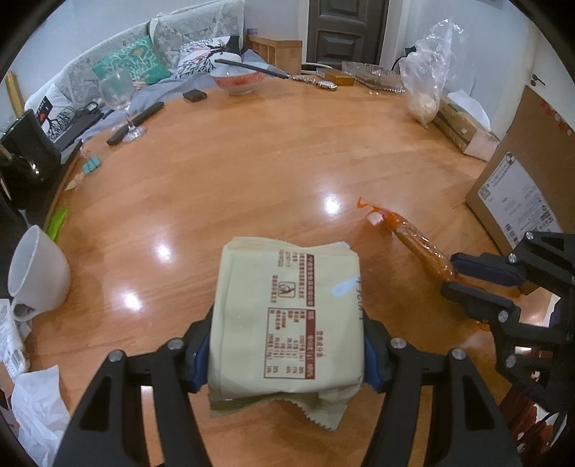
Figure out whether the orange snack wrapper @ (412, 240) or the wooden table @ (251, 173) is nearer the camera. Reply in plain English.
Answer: That would be the orange snack wrapper.
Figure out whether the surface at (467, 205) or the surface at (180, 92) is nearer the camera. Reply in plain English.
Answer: That would be the surface at (467, 205).
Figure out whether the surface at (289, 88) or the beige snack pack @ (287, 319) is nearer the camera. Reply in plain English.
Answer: That would be the beige snack pack @ (287, 319).
